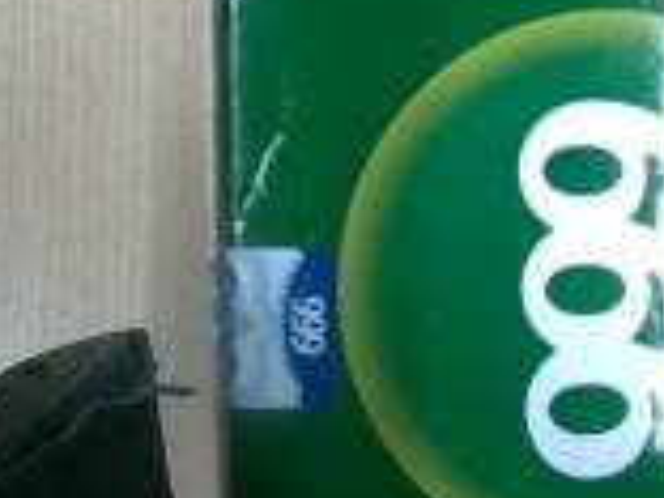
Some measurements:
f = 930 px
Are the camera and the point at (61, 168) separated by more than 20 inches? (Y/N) N.
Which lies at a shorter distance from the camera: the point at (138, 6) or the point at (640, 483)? The point at (640, 483).
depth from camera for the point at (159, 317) 6.7 inches.
